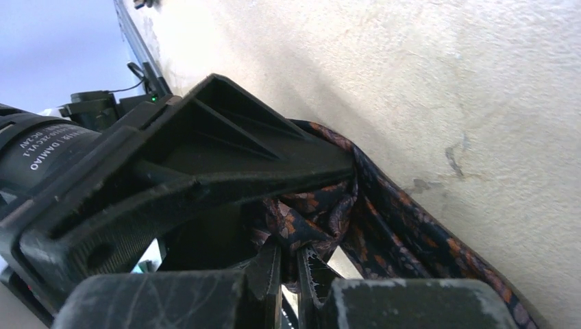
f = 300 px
Query: Is it the point at column 297, row 236 or the point at column 447, row 38 that's farther from the camera?
Result: the point at column 297, row 236
Query: Is it the point at column 37, row 22 or the point at column 523, row 172 that's farther from the camera?
Result: the point at column 37, row 22
Query: Is it the point at column 297, row 237 or the point at column 253, row 224 that's farther from the camera?
Result: the point at column 253, row 224
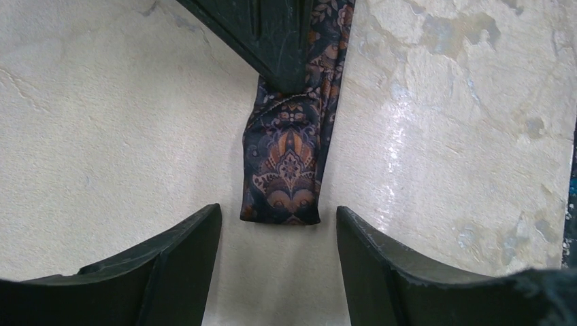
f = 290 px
Query: Is it the point at column 26, row 203 or the point at column 190, row 257 that's farther from the camera?
Result: the point at column 26, row 203
Query: Is it the point at column 150, row 302 or the point at column 522, row 28 that's farther from the camera?
Result: the point at column 522, row 28
Query: Is it the point at column 466, row 273 or the point at column 90, row 18 that's farther from the camera?
Result: the point at column 90, row 18
